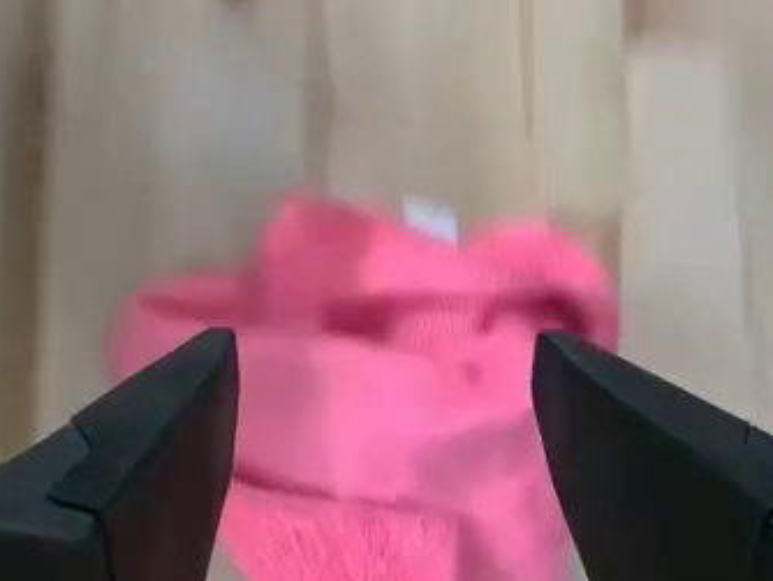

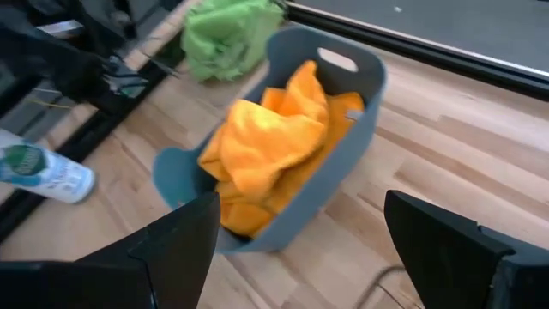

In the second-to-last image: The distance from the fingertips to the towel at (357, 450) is 4.6 inches.
